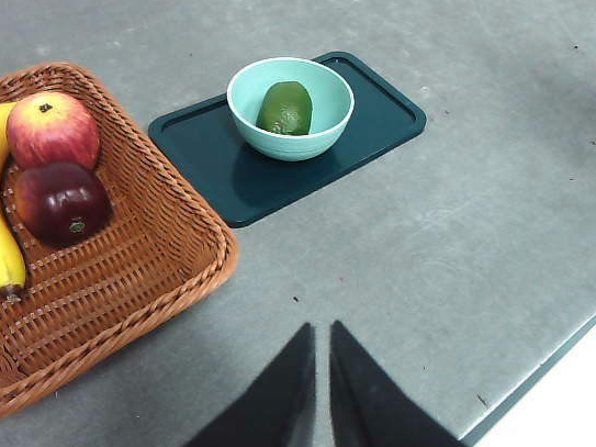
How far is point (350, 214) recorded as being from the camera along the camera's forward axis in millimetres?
459

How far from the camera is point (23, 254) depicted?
404 millimetres

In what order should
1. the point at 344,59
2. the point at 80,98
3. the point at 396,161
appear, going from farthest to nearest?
the point at 344,59 → the point at 396,161 → the point at 80,98

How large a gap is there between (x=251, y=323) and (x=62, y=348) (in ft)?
0.435

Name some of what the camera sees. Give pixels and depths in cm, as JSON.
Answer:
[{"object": "avocado", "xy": [284, 107], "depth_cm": 47.4}, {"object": "tray", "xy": [381, 118], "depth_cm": 53.9}, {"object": "bowl", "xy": [332, 134], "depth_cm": 45.8}]

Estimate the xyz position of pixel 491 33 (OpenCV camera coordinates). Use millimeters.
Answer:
(261, -257, 662)

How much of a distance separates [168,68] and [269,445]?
56.3 cm

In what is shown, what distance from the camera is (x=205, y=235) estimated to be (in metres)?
0.374

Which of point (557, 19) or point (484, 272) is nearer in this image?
point (484, 272)

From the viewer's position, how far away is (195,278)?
0.339 metres

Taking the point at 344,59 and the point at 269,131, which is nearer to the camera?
the point at 269,131

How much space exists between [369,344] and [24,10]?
1.915 ft

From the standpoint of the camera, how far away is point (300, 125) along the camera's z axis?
475 millimetres

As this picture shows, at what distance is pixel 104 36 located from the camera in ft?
1.988

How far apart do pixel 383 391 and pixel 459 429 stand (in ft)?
0.982

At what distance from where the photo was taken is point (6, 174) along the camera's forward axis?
451 mm

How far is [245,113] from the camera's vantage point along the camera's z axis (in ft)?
1.607

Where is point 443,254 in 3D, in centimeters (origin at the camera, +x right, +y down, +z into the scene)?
(12.9, 2.7, 43.6)
